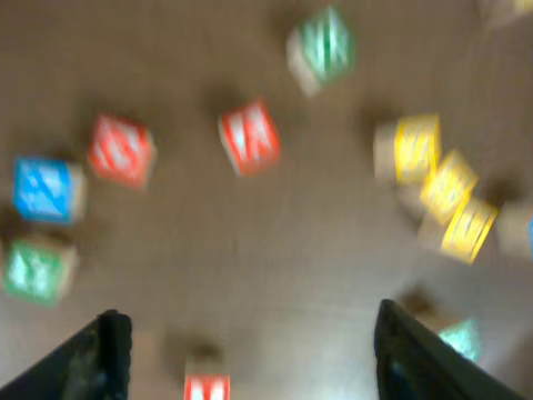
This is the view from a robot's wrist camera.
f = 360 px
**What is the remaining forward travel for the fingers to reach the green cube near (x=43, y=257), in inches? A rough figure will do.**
4 in.

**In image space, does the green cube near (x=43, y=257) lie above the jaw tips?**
Yes.

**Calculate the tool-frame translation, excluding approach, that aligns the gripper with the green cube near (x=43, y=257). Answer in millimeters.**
121 mm left, then 57 mm down.

